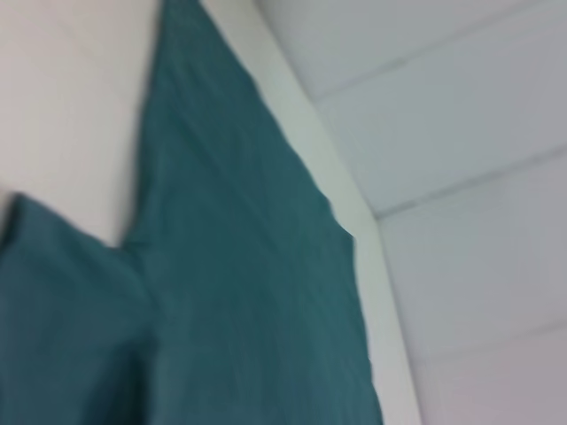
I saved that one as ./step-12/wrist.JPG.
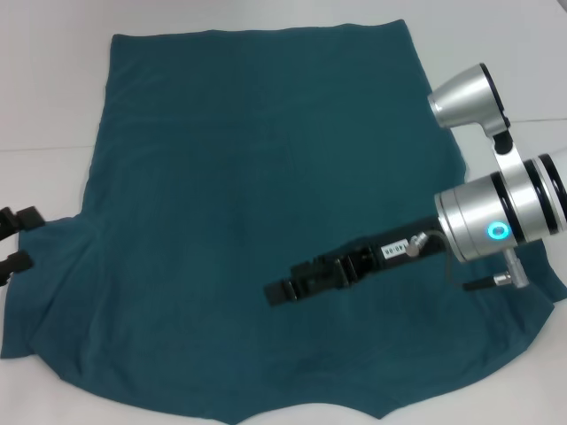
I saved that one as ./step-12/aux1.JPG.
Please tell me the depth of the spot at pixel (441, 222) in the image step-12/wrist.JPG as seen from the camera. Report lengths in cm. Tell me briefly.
Its depth is about 121.9 cm.
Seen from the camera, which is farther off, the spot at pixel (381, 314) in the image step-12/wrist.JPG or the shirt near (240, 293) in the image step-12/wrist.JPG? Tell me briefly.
It's the spot at pixel (381, 314) in the image step-12/wrist.JPG.
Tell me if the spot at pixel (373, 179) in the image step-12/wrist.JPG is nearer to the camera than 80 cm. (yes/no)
no
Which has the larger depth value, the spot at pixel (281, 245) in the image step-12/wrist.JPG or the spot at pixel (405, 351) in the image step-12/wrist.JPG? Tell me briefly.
The spot at pixel (405, 351) in the image step-12/wrist.JPG lies farther out.
